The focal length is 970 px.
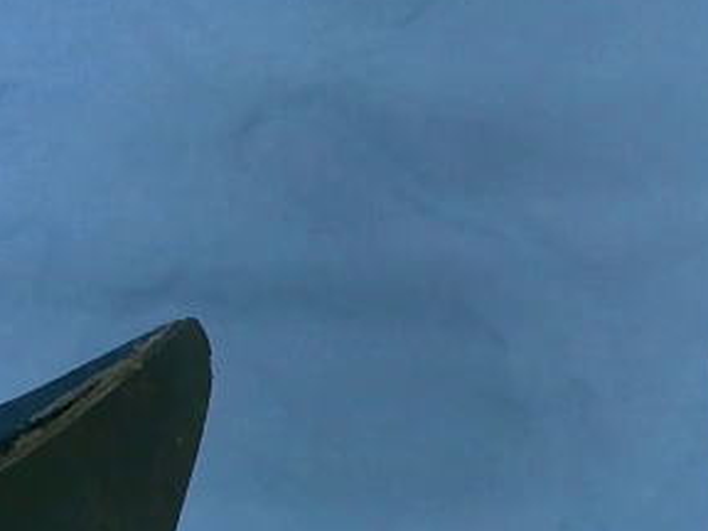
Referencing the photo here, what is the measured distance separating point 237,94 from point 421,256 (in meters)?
0.067

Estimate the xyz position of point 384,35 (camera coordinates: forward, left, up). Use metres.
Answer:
(0.262, -0.009, 0.063)

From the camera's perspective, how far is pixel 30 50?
258 mm

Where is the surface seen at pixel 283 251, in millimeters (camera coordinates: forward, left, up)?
(274, 18, 4)

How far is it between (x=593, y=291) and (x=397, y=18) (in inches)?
3.85

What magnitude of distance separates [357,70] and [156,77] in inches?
2.07

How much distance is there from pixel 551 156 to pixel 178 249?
10.7cm

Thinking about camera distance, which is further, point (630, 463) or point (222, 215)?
point (630, 463)

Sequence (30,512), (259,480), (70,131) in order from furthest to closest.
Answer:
(259,480)
(70,131)
(30,512)

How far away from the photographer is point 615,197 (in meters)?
0.276

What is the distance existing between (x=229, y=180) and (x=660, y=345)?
0.137 metres

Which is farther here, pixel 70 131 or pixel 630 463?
pixel 630 463

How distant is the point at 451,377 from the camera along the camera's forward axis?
285 mm

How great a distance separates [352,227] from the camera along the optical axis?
0.274m

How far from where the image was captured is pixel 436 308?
0.920 feet

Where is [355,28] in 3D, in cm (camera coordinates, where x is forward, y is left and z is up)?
(26.1, -0.1, 6.4)

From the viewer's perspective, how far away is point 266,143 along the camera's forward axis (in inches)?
10.51

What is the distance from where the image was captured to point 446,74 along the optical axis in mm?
266

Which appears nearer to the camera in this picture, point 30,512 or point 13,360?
point 30,512

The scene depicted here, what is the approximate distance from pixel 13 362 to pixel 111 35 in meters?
0.092

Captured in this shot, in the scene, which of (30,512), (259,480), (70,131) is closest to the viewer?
(30,512)

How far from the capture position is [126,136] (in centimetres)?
26.4

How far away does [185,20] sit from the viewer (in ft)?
0.848
